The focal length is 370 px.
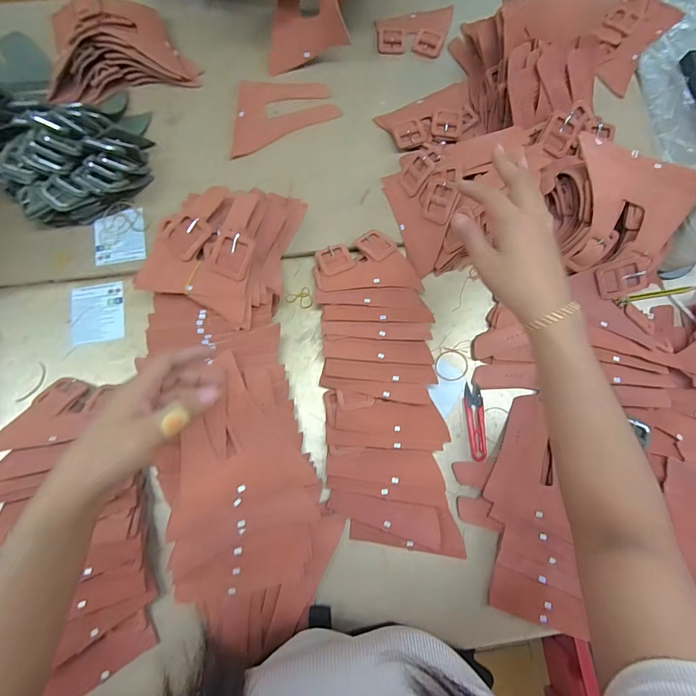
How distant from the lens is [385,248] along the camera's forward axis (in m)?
0.52

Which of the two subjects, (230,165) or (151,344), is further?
(230,165)

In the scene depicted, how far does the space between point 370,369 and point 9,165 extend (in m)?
0.54

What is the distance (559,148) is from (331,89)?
0.36 metres

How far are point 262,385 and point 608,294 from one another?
0.46 m

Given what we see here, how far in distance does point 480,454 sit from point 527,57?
0.55 m

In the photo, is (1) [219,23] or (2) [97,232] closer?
(2) [97,232]

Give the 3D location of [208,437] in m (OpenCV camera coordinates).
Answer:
(-0.159, 0.102, 0.419)

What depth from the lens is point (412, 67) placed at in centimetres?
61.0

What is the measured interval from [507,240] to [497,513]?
329 mm

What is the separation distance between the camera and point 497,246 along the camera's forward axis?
31.9cm

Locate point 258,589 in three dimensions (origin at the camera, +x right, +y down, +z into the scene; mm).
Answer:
(-100, 272, 413)

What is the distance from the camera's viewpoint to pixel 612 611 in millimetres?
278

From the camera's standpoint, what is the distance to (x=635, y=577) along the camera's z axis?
0.28 meters

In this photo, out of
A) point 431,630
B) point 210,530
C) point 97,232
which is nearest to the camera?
point 210,530

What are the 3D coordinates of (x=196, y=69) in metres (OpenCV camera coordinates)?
(-0.245, -0.451, 0.594)

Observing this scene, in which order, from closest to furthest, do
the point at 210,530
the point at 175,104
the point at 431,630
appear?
the point at 210,530 < the point at 431,630 < the point at 175,104

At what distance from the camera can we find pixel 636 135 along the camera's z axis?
1.953ft

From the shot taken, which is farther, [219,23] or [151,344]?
[219,23]

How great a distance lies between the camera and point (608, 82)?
2.018ft

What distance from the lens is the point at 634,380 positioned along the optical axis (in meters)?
0.47

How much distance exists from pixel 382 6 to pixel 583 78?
1.190ft

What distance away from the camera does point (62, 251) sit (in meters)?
0.54
